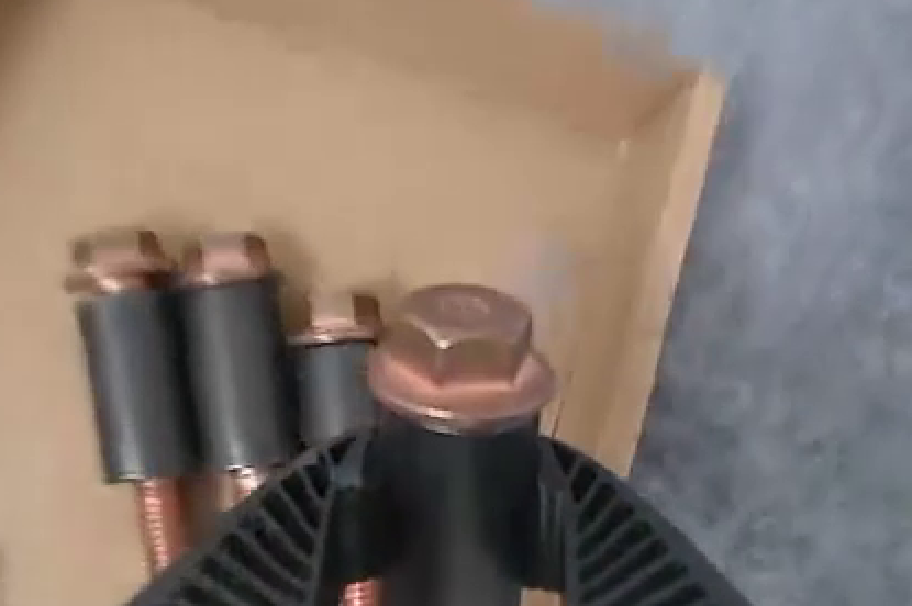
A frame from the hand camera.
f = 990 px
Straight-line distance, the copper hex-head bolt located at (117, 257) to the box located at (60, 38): 6.2 centimeters.
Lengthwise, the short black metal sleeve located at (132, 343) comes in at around 3.4 centimeters.
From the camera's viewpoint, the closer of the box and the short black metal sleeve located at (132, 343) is the short black metal sleeve.
